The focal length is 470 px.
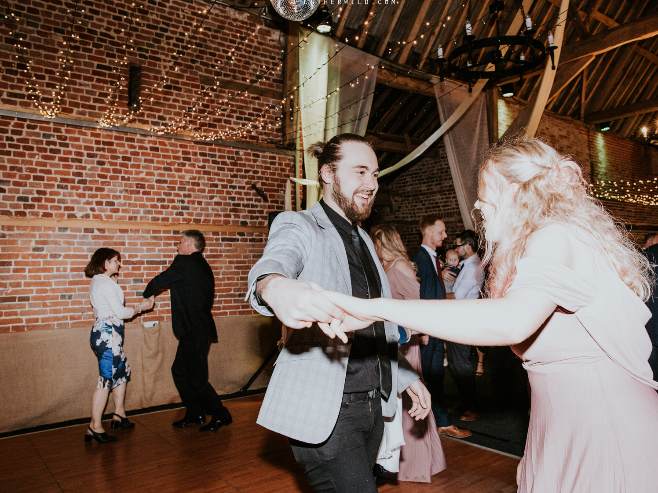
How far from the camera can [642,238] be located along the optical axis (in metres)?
10.7

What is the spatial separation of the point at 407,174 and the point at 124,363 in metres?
7.77

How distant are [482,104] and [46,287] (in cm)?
611

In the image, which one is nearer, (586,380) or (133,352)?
(586,380)

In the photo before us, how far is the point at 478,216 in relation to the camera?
260 inches

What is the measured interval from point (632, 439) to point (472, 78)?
4771 millimetres

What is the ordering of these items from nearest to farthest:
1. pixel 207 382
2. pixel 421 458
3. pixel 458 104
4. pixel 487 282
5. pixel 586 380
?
pixel 586 380, pixel 487 282, pixel 421 458, pixel 207 382, pixel 458 104

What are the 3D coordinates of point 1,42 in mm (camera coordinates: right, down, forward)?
(-3075, -1925, 4573)

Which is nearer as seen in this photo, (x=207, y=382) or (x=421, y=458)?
(x=421, y=458)

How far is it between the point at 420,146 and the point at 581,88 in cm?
639

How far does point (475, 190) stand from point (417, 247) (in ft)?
12.3

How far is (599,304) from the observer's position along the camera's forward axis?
3.23 ft

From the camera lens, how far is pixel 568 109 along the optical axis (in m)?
10.1

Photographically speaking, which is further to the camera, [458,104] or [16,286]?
[458,104]

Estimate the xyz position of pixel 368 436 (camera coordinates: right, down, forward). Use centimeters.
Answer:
(13, 64, 159)

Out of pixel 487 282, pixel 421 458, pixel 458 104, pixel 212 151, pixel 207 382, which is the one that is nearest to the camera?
pixel 487 282

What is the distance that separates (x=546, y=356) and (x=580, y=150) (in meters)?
11.0

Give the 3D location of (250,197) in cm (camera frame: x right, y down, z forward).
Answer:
(-96, -61, 586)

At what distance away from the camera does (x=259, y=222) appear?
591 cm

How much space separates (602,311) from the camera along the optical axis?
38.8 inches

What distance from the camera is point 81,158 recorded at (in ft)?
16.1

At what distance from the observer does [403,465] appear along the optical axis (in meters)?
3.15

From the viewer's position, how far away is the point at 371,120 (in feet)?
32.4
